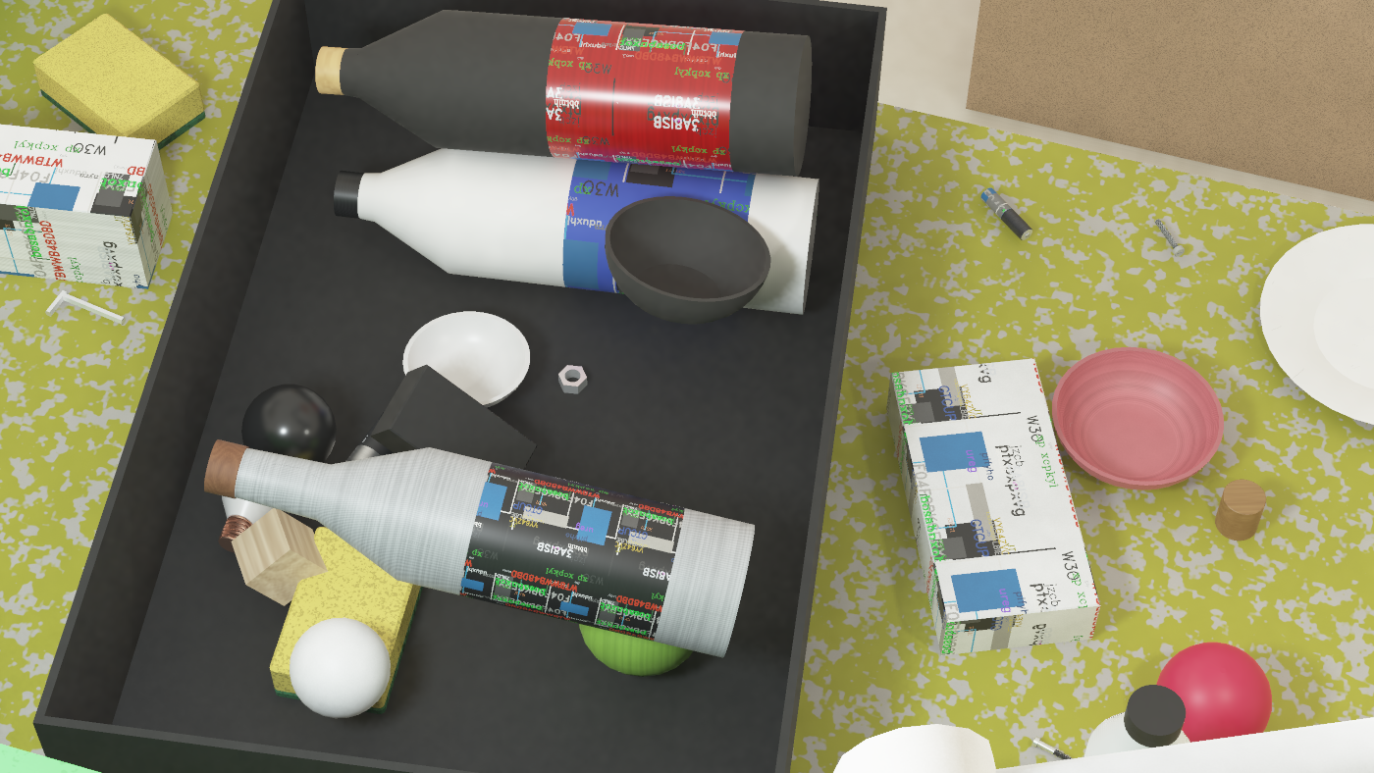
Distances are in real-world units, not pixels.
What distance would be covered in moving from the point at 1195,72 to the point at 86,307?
1.389 meters

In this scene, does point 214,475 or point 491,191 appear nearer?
point 214,475

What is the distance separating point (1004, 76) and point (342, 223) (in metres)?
1.211

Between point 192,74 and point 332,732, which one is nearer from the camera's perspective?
point 332,732

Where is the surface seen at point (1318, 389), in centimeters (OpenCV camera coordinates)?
(40.2, 0.2, 167.4)

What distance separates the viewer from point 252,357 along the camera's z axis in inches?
66.73

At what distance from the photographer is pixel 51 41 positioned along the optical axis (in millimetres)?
1866

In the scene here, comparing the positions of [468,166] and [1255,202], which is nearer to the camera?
[468,166]

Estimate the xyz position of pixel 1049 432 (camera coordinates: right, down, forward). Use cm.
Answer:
(22.4, 2.8, 162.1)

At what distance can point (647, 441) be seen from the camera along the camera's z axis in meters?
1.658

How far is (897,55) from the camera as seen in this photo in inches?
114.87

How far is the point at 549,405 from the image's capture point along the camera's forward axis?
1.674 metres

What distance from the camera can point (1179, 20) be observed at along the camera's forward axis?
2672mm

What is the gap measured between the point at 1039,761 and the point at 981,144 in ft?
1.578

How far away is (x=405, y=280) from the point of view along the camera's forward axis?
1.735 metres

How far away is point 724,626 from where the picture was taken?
4.694ft

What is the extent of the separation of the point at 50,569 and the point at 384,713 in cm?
23.3
